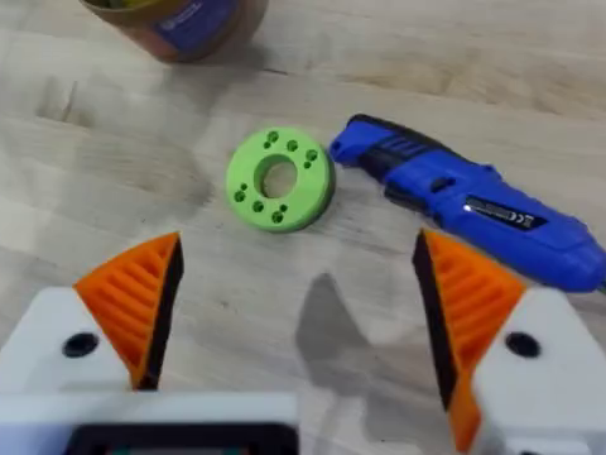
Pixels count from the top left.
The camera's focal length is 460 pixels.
For the blue screwdriver at [474, 207] versus point [217, 25], the deeper object is point [217, 25].
Between point [575, 234] and point [85, 29], the one closer to the camera is point [575, 234].
Along the camera's viewing axis, point [94, 28] is 48.1 centimetres out.
